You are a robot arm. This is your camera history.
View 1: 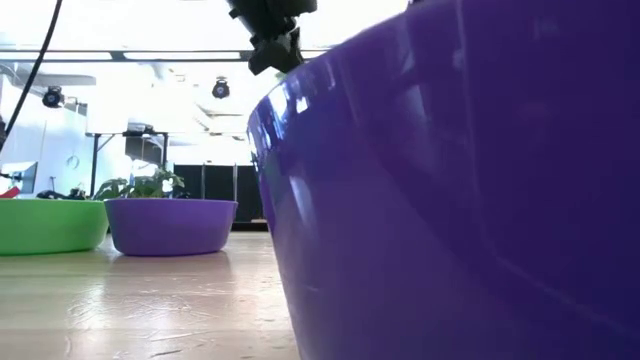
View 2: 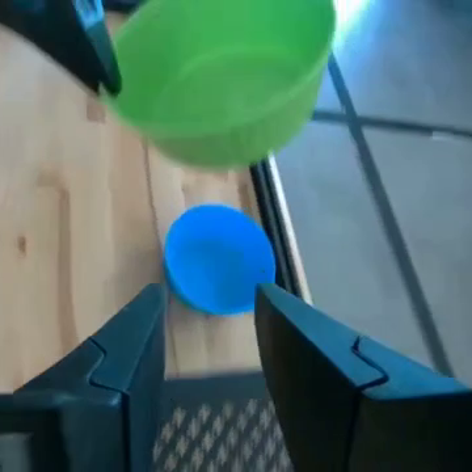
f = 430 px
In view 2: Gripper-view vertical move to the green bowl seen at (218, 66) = up
